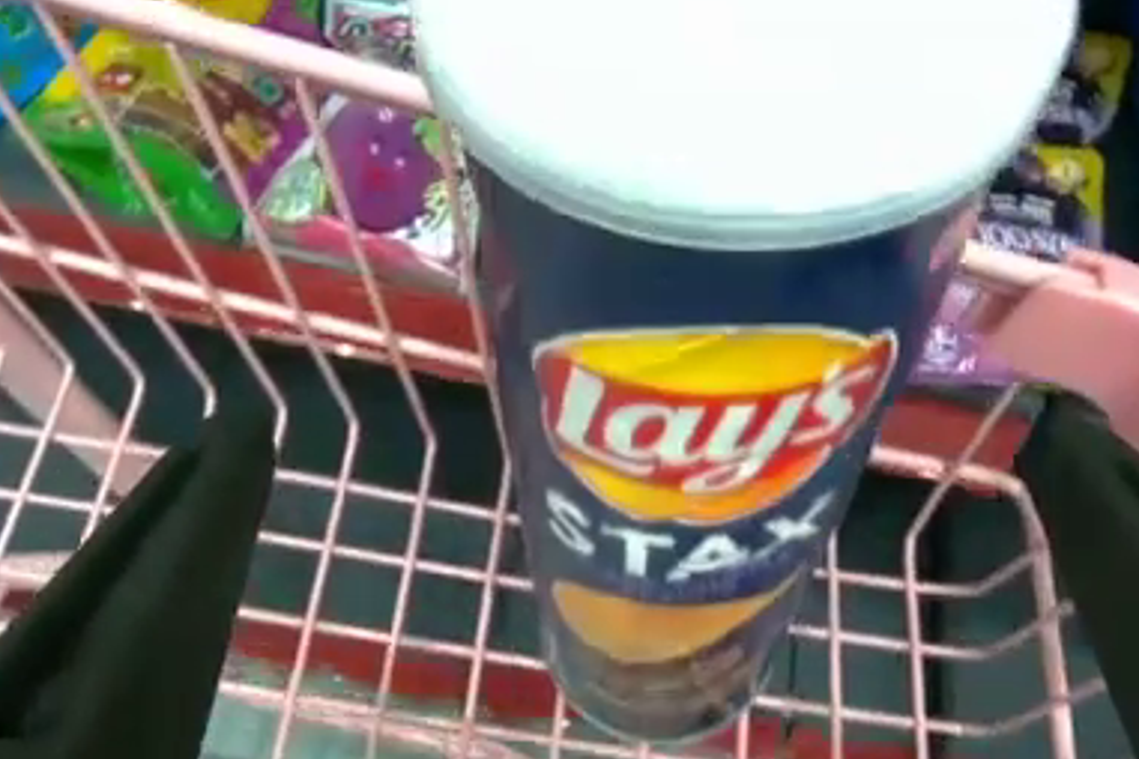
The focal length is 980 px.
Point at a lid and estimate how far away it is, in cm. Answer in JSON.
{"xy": [733, 88], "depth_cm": 9.9}
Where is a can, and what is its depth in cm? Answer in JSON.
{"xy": [718, 246], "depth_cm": 9.9}
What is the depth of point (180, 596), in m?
0.099
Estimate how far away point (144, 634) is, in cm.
9.2
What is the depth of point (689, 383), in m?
0.121
